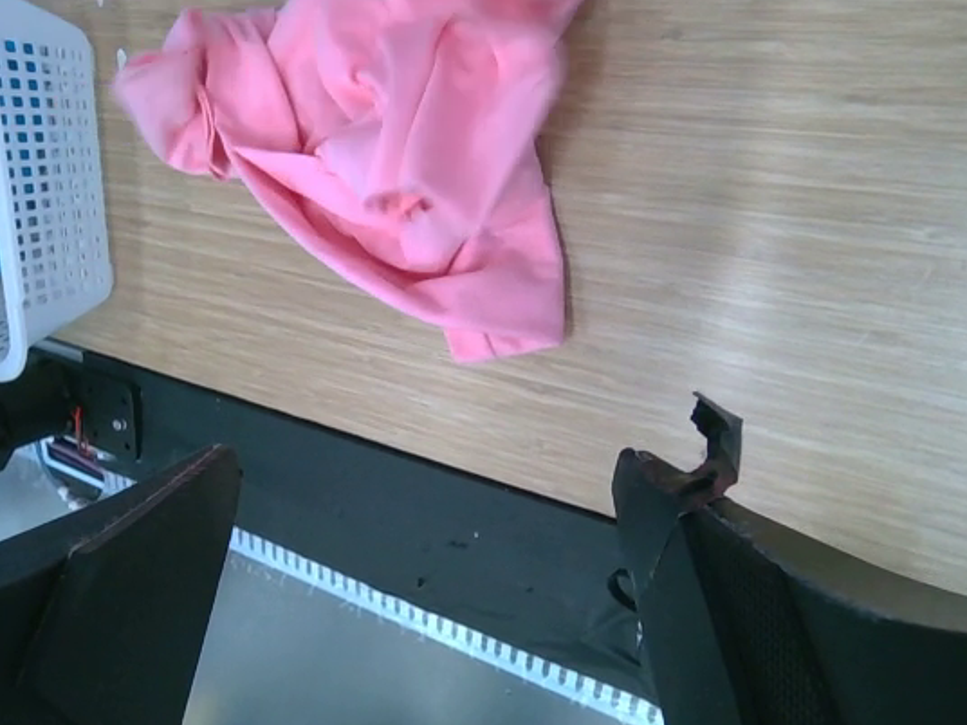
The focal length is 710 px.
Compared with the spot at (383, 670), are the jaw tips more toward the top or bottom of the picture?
top
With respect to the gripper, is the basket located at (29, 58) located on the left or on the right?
left
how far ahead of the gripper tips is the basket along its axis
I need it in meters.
0.337
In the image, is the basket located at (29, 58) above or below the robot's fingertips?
above
